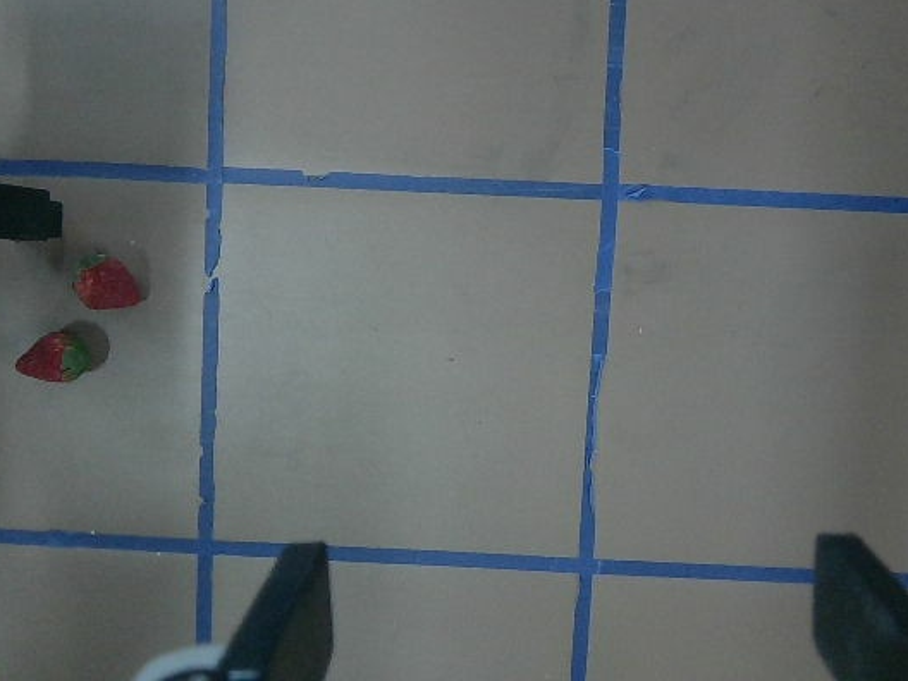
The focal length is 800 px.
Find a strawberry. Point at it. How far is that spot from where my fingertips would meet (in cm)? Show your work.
Where the fingertips would meet: pixel (567, 558), depth ≈ 16.0 cm
Strawberry: pixel (104, 284), depth ≈ 47.0 cm
Ahead = object depth − fingertip depth = 47.0 − 16.0 = 31.0 cm
Right of the fingertips ≈ -24.9 cm
Down from the fingertips ≈ -5.0 cm
Total distance = √(ahead² + right² + down²) = √(31.0² + (-24.9)² + (-5.0)²) = 40.1 cm
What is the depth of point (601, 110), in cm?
48.5
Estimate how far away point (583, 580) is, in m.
0.506
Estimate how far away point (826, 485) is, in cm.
50.1
